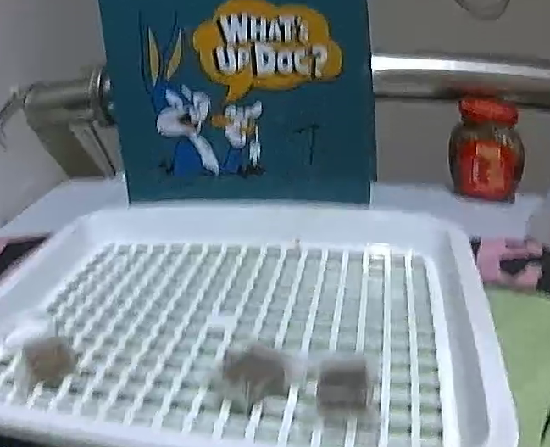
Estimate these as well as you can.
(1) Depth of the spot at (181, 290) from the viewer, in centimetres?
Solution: 35.6 cm
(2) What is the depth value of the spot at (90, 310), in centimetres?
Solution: 34.1 cm
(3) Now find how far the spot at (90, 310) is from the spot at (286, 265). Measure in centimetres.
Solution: 14.5 cm
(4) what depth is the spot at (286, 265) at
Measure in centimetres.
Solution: 38.3 cm
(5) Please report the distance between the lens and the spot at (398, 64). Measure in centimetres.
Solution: 55.2 cm
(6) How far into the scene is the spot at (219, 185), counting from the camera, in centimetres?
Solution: 53.5 cm
